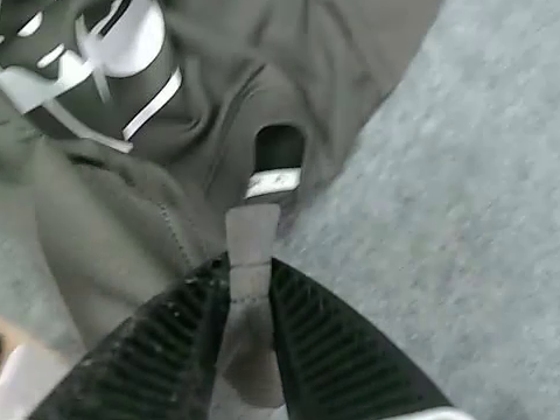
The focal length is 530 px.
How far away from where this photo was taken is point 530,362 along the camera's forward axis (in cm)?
32.0

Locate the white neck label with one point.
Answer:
(270, 180)

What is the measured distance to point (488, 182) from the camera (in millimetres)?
294

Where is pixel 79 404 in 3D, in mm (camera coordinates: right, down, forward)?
(-31, 30, 85)

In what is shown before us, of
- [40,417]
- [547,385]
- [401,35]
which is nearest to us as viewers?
[40,417]

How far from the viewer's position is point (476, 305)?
305mm

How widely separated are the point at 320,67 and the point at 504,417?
235 millimetres

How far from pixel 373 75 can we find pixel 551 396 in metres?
0.226

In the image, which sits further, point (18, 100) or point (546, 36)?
point (546, 36)

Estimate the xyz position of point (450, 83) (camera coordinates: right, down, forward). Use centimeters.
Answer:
(9.1, -6.8, 28.0)

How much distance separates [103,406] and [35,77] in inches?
7.33

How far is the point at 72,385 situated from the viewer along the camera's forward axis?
0.089 meters

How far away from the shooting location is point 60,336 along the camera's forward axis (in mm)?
253

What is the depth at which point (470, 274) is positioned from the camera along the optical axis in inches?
11.84

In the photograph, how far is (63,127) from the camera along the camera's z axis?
241mm

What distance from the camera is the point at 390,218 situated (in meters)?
0.284

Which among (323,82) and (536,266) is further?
(536,266)

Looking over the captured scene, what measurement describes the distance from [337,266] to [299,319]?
17.1 cm
